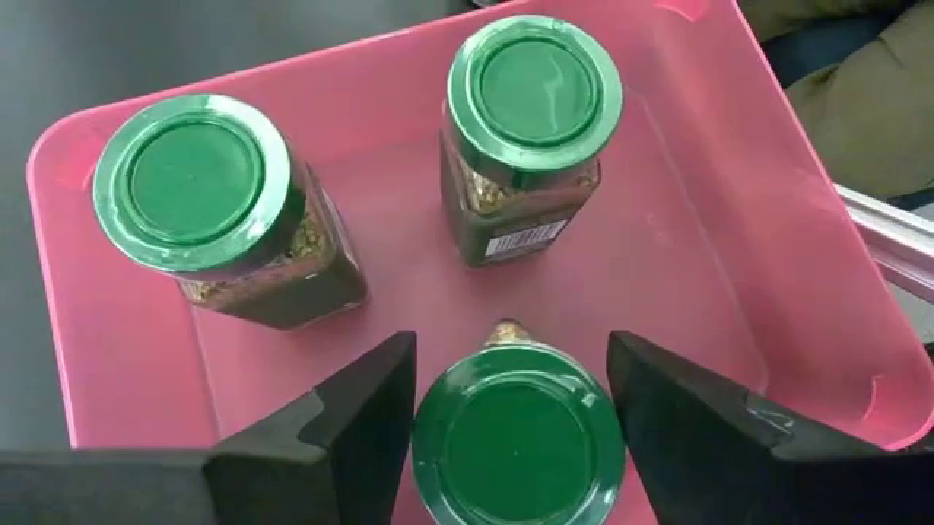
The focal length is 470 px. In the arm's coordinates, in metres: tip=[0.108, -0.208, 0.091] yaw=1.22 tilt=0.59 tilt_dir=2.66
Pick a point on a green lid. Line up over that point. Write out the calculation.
Green lid: at (533, 78)
Where the gripper would land: (514, 349)
Offset right in the picture ~ 0.005 m
Offset up in the picture ~ 0.067 m
Picture right, in the arm's axes = (cos(yaw), sin(yaw)) = (cos(1.22), sin(1.22)) = (0.344, 0.939)
Picture up, in the arm's axes = (-sin(yaw), cos(yaw)) = (-0.939, 0.344)
Move = offset right * picture right + offset up * picture up = 0.005 * (0.344, 0.939) + 0.067 * (-0.939, 0.344) = (-0.061, 0.028) m
Target = tip + move = (0.108, -0.208) + (-0.061, 0.028) = (0.047, -0.180) m
Distance to move = sqrt((-0.061)**2 + 0.028**2) = 0.067 m
Lined up to begin with (within 0.02 m)? 0.067 >= 0.02, so no
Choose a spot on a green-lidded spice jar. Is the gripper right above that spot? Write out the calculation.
Green-lidded spice jar: at (215, 210)
Where the gripper would land: (514, 349)
Offset right in the picture ~ -0.070 m
Offset up in the picture ~ 0.031 m
Picture right, in the arm's axes = (cos(yaw), sin(yaw)) = (cos(1.22), sin(1.22)) = (0.344, 0.939)
Picture up, in the arm's axes = (-sin(yaw), cos(yaw)) = (-0.939, 0.344)
Move = offset right * picture right + offset up * picture up = -0.070 * (0.344, 0.939) + 0.031 * (-0.939, 0.344) = (-0.053, -0.055) m
Target = tip + move = (0.108, -0.208) + (-0.053, -0.055) = (0.055, -0.263) m
Distance to move = sqrt((-0.053)**2 + (-0.055)**2) = 0.076 m
Lined up (within 0.02 m)? 0.076 >= 0.02, so no
